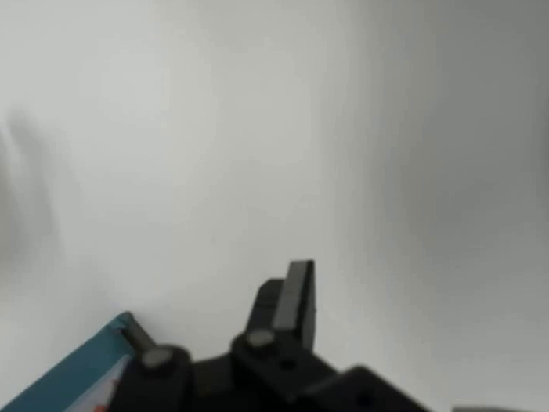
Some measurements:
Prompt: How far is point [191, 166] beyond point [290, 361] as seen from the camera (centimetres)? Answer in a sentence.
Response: The depth of point [191, 166] exceeds that of point [290, 361] by 19.3 centimetres.

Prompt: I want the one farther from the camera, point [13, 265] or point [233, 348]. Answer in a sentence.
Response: Comparing point [233, 348] and point [13, 265], the more distant object is point [13, 265].

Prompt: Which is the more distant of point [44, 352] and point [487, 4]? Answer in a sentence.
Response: From the camera's viewpoint, the farther of point [44, 352] and point [487, 4] is point [44, 352].

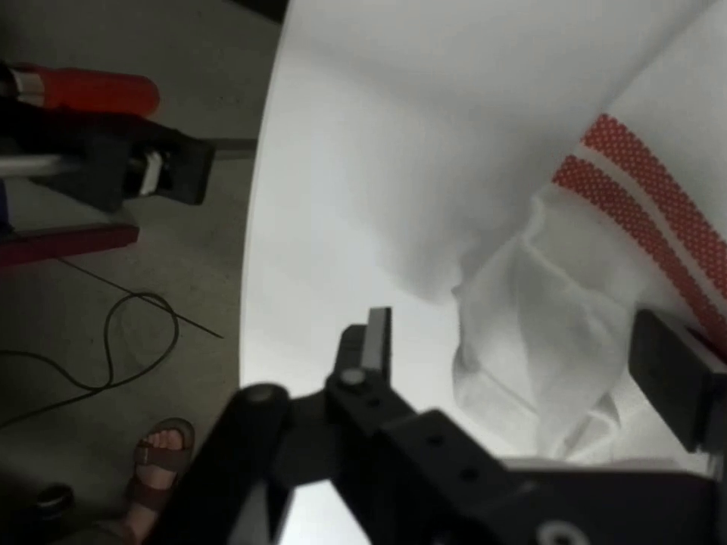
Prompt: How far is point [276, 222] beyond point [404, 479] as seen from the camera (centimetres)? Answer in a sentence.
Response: The depth of point [276, 222] exceeds that of point [404, 479] by 11.2 centimetres.

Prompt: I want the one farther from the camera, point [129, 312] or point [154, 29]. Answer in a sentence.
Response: Comparing point [154, 29] and point [129, 312], the more distant object is point [129, 312].

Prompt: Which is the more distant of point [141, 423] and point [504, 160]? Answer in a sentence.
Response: From the camera's viewpoint, the farther of point [141, 423] and point [504, 160] is point [141, 423].

